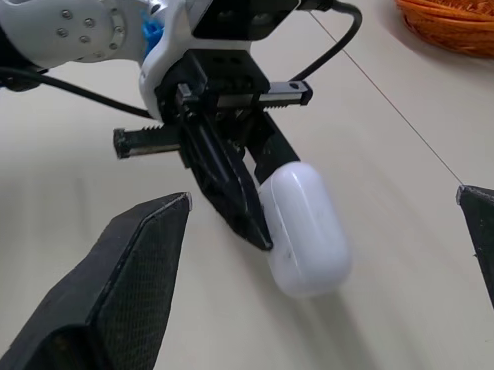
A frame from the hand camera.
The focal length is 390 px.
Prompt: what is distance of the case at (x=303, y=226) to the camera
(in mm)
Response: 150 mm

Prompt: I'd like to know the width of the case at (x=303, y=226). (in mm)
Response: 27 mm

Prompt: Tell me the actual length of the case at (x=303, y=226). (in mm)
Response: 54 mm

